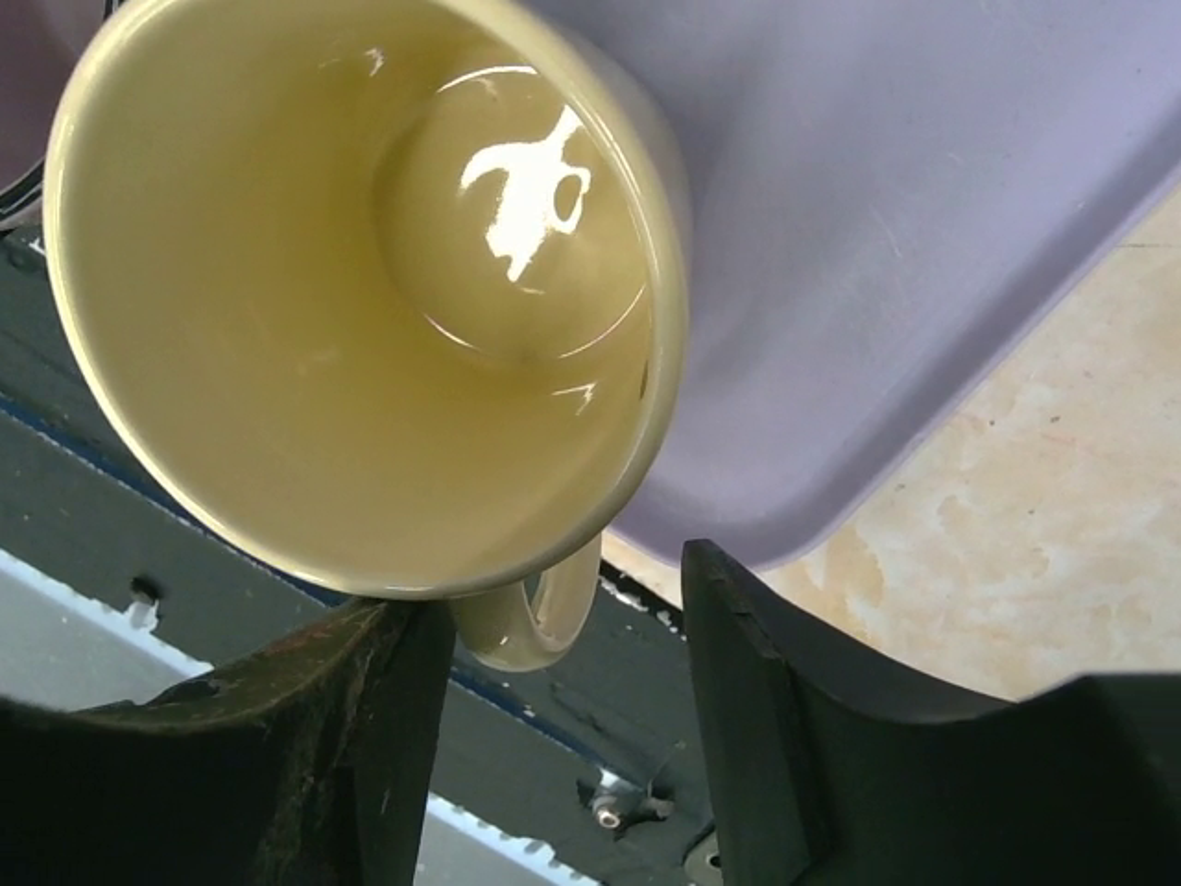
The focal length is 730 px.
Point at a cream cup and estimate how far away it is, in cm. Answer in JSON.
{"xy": [333, 277], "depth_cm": 14.8}
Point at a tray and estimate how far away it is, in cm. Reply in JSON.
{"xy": [886, 240], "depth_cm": 16.1}
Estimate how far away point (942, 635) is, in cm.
20.8
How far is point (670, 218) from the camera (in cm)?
8.2
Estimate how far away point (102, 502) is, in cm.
22.2
